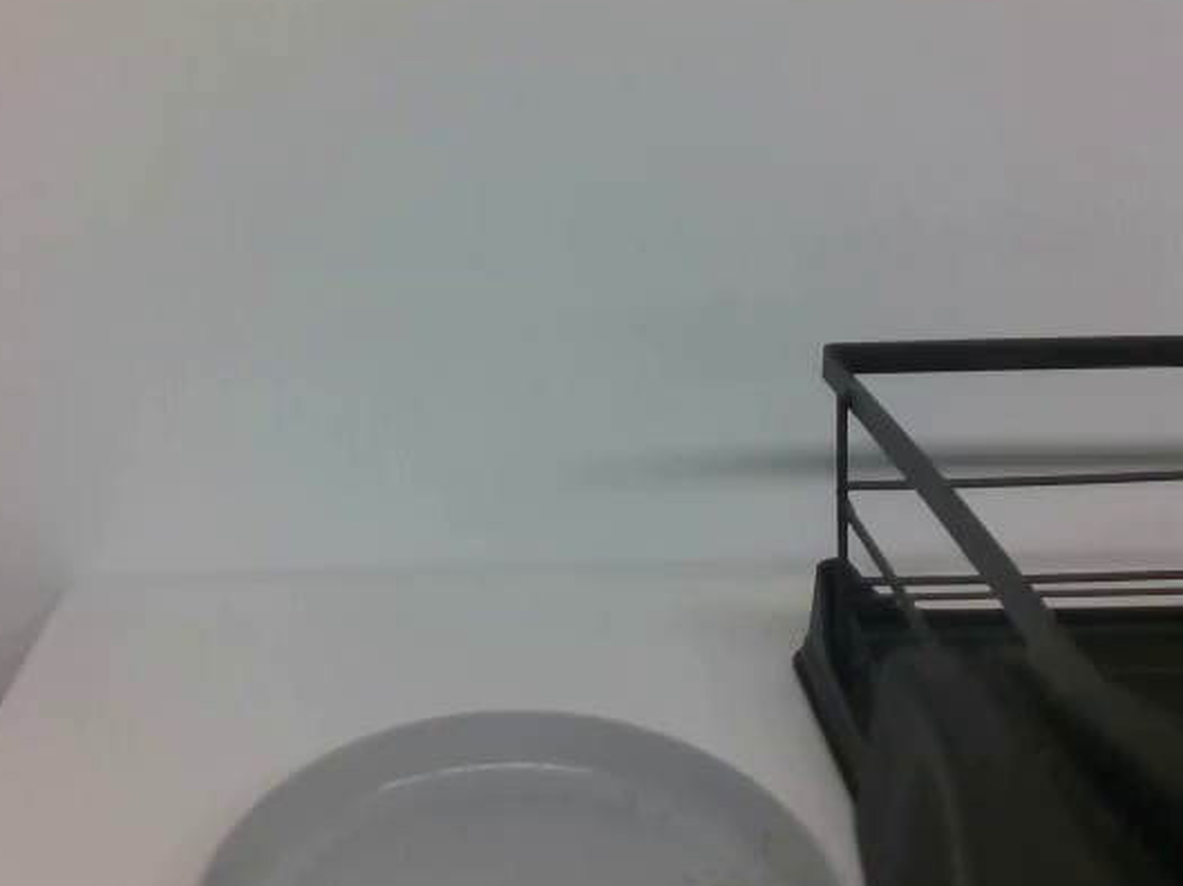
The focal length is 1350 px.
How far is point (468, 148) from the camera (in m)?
0.544
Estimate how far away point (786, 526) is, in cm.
60.2
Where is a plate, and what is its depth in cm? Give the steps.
Position in the image: (524, 833)
Edge pixels: (240, 822), (799, 822)
Size in pixels = 799 − 240 = 559 px
Actual size ≈ 18.2 cm
Depth = focal length × actual size / size in pixels = 1350 × 18.2 / 559 = 44.0 cm
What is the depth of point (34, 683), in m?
0.548
